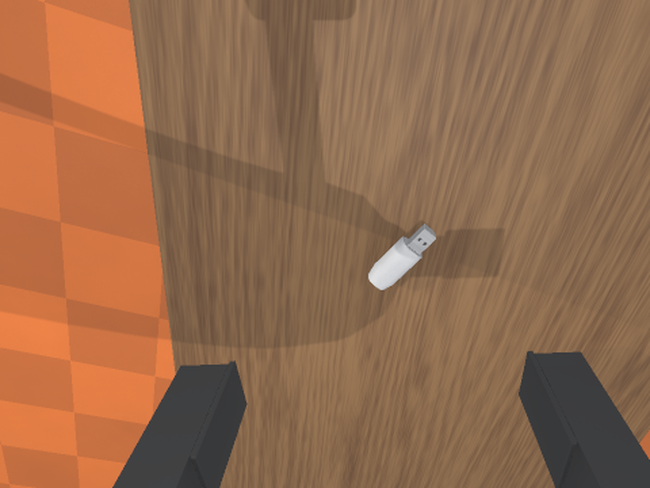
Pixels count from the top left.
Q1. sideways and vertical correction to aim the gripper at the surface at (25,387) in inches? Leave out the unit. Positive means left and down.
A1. [+8.5, +3.8]

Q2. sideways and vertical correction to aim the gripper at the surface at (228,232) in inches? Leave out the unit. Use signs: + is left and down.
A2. [+2.9, -0.3]

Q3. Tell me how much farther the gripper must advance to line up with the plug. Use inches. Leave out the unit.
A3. 2.9

